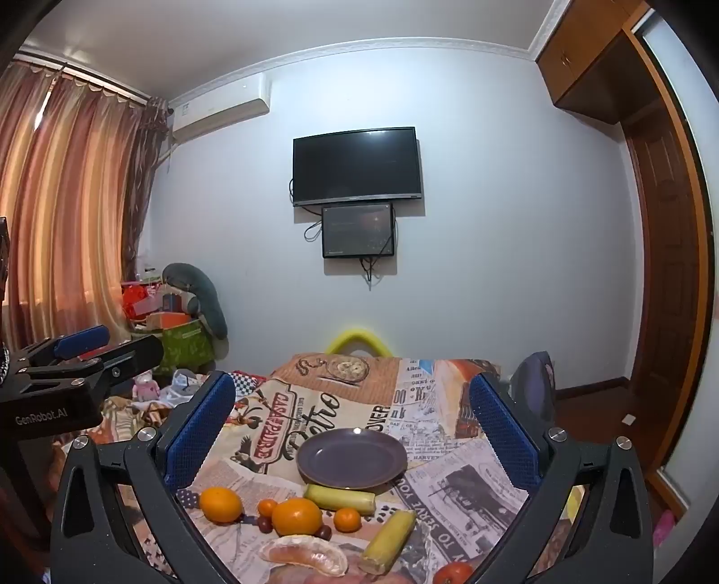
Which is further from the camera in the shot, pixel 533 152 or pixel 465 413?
pixel 533 152

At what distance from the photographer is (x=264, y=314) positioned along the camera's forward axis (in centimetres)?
168.6

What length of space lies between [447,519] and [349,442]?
253 mm

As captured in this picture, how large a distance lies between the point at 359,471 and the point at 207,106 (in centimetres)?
224.2

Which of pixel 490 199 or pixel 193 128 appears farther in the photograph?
pixel 193 128

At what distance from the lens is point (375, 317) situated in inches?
61.94

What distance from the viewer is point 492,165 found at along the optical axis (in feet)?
4.41

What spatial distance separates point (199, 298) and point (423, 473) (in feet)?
5.39

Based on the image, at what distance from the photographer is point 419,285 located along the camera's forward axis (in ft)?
4.95

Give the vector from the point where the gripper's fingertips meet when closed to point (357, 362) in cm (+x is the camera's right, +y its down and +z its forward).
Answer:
(1.7, 16.6, 72.8)

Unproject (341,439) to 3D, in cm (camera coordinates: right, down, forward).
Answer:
(-2.0, 28.1, 50.3)

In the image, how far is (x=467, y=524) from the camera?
0.870 feet

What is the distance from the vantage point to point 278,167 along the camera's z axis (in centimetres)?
156.2

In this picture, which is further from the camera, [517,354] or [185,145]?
[185,145]

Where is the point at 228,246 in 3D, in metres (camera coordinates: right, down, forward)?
(-0.809, -0.336, 1.677)

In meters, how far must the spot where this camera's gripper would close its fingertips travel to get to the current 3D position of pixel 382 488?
0.36

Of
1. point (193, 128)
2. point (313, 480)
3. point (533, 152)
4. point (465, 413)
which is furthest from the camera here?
point (193, 128)

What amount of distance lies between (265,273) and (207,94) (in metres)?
1.48

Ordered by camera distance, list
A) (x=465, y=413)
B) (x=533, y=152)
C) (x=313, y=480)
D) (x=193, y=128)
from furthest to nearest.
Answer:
(x=193, y=128), (x=533, y=152), (x=465, y=413), (x=313, y=480)

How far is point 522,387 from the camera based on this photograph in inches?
49.74

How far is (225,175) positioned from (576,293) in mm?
2437

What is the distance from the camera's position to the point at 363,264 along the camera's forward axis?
154.8 cm

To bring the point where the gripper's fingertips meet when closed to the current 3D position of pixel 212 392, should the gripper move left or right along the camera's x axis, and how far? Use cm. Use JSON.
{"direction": "left", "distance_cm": 5.4}

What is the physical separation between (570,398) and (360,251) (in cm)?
175.4

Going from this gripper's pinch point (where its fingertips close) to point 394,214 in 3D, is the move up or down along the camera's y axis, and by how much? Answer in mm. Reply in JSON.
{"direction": "up", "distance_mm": 484}

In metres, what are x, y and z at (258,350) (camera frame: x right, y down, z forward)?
(-0.607, 0.346, 1.725)

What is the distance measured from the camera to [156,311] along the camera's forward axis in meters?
1.40
